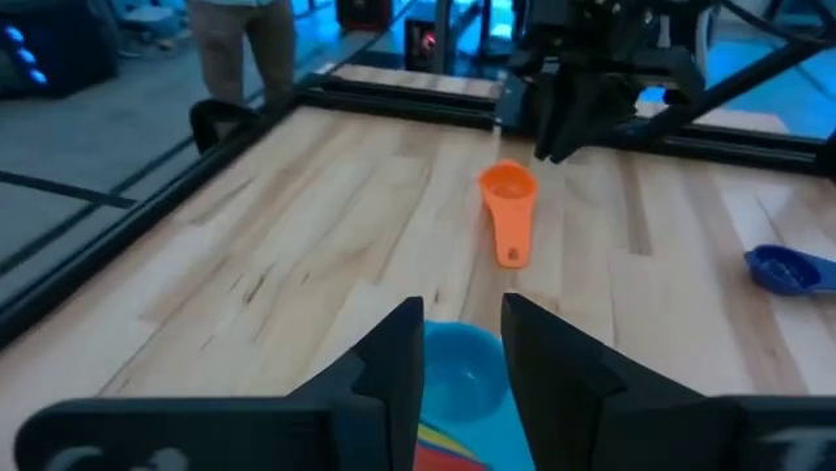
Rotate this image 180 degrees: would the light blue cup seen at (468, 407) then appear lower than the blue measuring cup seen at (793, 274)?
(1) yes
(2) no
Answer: (2) no
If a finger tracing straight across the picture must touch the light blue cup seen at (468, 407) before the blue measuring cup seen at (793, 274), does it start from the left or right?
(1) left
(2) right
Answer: (1) left
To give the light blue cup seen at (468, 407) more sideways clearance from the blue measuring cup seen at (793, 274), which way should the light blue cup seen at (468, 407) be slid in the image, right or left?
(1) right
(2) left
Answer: (2) left
